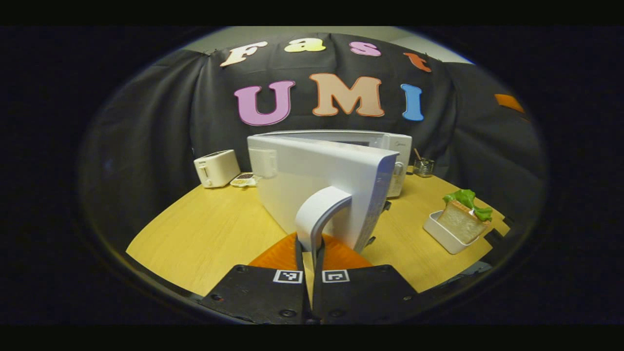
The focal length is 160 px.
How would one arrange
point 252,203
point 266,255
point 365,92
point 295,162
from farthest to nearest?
1. point 365,92
2. point 252,203
3. point 295,162
4. point 266,255

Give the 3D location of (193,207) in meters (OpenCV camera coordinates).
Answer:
(-0.390, 0.106, 0.397)

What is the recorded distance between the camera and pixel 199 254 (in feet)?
0.706

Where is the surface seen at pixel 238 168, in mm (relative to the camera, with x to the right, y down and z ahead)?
(-356, -59, 696)

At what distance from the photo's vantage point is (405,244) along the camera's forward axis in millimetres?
243

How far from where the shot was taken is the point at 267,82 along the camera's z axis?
1.866 feet

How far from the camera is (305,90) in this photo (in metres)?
0.604

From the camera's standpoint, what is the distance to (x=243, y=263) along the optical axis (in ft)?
0.704

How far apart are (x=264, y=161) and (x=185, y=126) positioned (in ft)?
2.337

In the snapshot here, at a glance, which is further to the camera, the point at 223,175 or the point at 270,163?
the point at 223,175

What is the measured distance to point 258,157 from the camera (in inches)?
10.97

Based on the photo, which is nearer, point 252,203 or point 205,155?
point 252,203

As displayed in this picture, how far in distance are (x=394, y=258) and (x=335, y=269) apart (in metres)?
0.213

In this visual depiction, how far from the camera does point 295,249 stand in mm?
107

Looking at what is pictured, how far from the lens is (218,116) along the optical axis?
2.008 feet

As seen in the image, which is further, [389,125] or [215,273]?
[389,125]

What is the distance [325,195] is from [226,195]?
48.2 cm

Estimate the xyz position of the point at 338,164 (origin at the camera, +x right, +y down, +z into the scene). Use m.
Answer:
(0.020, -0.012, 0.114)

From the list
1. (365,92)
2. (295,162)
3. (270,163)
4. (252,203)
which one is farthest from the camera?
(365,92)

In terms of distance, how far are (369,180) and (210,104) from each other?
845mm

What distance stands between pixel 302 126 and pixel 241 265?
27.44 inches

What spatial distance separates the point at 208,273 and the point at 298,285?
0.239 m

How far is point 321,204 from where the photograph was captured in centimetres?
11.0
